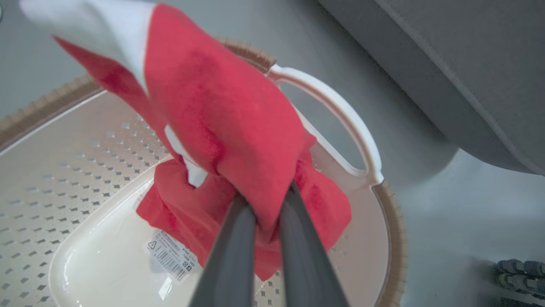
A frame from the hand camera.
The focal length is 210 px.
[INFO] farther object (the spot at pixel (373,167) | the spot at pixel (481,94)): the spot at pixel (481,94)
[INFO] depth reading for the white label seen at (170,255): 22.8 cm
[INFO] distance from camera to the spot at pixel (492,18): 18.8 cm
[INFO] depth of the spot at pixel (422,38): 24.3 cm
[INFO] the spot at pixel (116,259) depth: 21.6 cm
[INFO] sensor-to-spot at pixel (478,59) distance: 21.6 cm
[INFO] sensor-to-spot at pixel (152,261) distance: 22.3 cm
